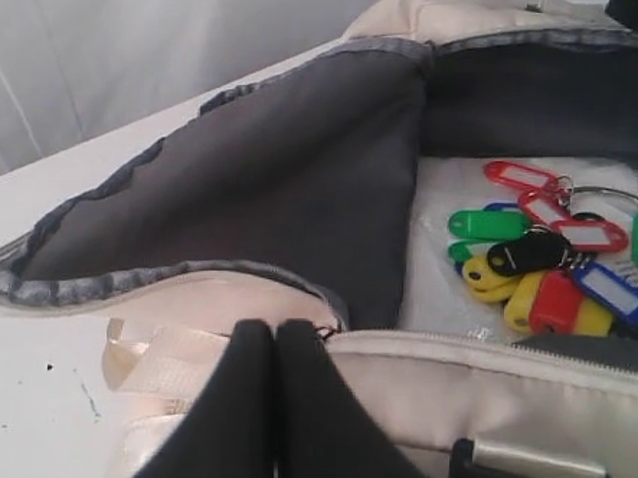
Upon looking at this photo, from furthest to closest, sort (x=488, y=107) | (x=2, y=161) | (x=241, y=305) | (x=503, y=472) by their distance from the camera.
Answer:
1. (x=2, y=161)
2. (x=488, y=107)
3. (x=241, y=305)
4. (x=503, y=472)

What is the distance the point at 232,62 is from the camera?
0.736 meters

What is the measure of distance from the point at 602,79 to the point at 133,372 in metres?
0.362

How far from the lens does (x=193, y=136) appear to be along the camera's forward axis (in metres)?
0.436

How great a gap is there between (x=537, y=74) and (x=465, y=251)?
0.153 meters

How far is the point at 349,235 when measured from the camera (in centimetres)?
40.9

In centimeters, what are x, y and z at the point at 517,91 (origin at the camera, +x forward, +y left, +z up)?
(50.4, -13.9, 10.4)

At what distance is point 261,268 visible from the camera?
27.3cm

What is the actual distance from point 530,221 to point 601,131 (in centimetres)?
11.6

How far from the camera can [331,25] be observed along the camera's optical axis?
2.580 feet

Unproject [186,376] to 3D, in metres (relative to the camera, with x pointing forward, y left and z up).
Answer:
(0.340, 0.063, -0.065)

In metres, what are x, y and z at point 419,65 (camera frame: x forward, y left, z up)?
(0.462, -0.066, 0.113)

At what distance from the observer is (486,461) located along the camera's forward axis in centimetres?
23.8

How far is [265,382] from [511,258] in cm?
33.4

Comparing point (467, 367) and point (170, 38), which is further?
point (170, 38)

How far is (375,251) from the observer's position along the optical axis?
404 millimetres

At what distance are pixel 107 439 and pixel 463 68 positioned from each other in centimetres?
33.6

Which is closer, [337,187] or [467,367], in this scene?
[467,367]

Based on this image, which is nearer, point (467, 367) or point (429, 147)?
point (467, 367)

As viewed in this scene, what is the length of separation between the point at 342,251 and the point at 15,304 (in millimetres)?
185

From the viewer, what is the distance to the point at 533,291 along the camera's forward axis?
0.398 metres

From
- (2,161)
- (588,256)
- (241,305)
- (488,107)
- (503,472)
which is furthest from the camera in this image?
(2,161)

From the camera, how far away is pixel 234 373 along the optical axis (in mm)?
97
